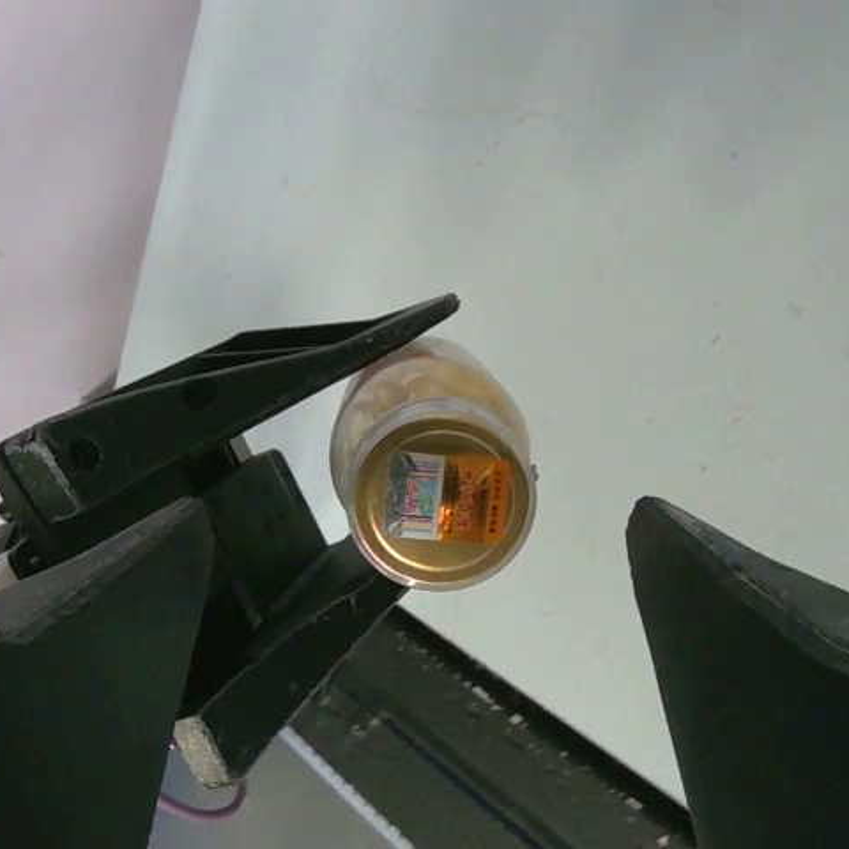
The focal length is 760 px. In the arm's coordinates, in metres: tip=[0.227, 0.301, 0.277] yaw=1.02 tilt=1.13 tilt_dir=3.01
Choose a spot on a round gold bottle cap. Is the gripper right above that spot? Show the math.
Round gold bottle cap: at (444, 481)
Going straight down, the gripper lands at: (451, 514)
Offset right in the image ~ -0.001 m
Offset up in the image ~ 0.007 m
Image right, in the arm's axes = (cos(yaw), sin(yaw)) = (cos(1.02), sin(1.02)) = (0.523, 0.852)
Image up, in the arm's axes = (-sin(yaw), cos(yaw)) = (-0.852, 0.523)
Move = offset right * image right + offset up * image up = -0.001 * (0.523, 0.852) + 0.007 * (-0.852, 0.523) = (-0.006, 0.003) m
Target = tip + move = (0.227, 0.301) + (-0.006, 0.003) = (0.221, 0.304) m
Length of the move = sqrt((-0.006)**2 + 0.003**2) = 0.007 m
Lined up (within 0.02 m)? 0.007 < 0.02, so yes
